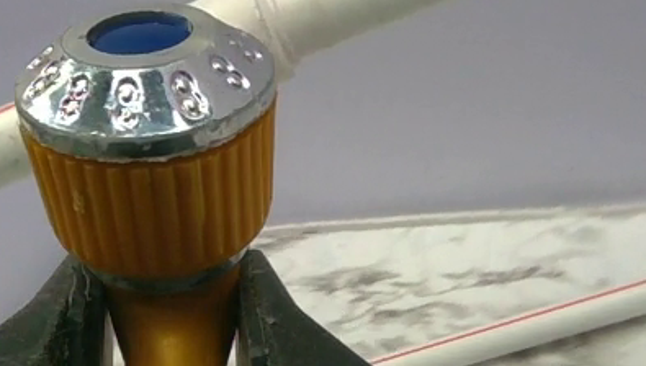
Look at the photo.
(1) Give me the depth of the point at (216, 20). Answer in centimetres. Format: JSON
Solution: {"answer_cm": 10.5}
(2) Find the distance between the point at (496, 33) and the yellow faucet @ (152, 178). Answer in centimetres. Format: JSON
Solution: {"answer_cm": 55.1}
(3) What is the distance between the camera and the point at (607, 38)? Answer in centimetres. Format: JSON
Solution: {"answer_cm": 58.1}
